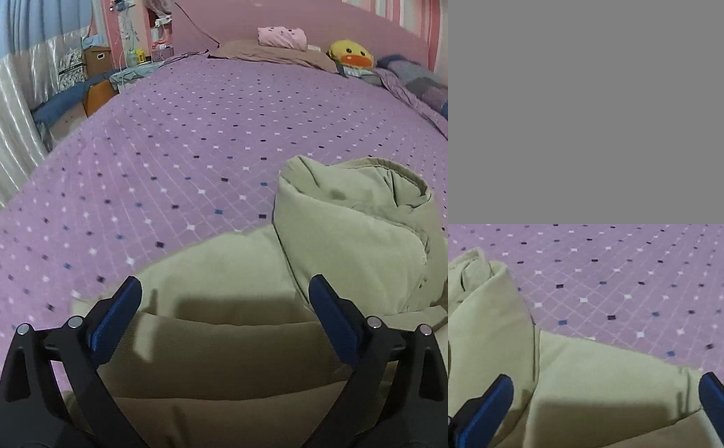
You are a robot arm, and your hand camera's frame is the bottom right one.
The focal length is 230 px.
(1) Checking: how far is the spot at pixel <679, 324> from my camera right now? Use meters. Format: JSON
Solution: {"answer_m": 0.246}
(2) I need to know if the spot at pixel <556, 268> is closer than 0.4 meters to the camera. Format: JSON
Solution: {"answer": true}
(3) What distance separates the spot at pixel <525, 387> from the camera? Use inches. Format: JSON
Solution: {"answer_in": 6.3}
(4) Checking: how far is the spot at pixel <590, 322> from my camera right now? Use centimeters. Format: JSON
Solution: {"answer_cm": 23.6}
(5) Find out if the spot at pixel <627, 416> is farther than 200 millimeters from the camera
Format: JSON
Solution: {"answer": false}
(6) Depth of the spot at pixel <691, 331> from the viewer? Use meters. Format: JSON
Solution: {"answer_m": 0.242}
